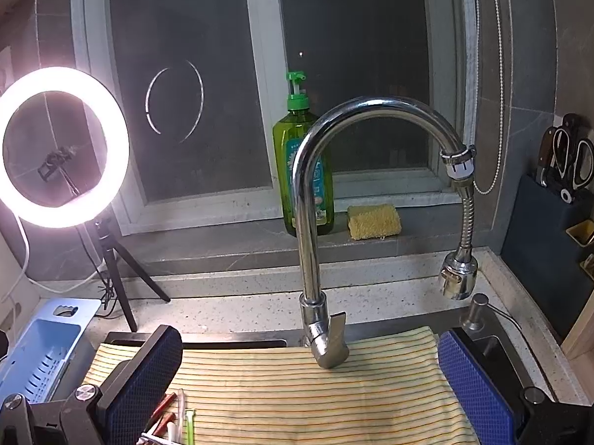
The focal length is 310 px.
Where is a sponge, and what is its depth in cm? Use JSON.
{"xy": [374, 221], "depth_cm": 53.4}
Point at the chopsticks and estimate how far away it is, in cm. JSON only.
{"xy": [161, 426], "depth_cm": 29.5}
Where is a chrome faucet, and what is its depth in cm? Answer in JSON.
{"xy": [313, 243], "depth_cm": 34.0}
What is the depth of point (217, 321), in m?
0.51
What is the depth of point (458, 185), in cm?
28.6
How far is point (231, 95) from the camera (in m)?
0.52
